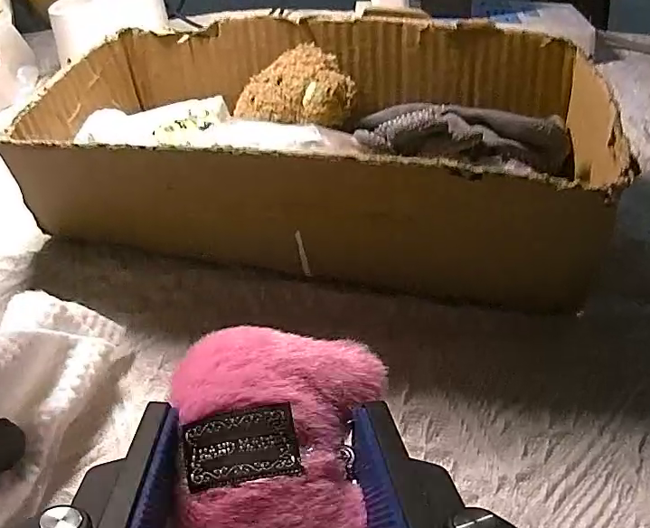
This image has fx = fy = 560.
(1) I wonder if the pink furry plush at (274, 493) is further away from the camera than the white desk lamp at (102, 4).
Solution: nope
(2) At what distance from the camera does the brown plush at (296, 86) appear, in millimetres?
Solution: roughly 254mm
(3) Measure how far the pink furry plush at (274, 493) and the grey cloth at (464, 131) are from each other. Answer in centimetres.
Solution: roughly 14.9cm
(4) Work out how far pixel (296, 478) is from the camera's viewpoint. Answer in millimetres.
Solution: roughly 105mm
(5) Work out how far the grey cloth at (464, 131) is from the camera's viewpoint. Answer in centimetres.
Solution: roughly 20.0cm
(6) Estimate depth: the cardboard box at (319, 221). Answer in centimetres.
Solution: roughly 19.9cm
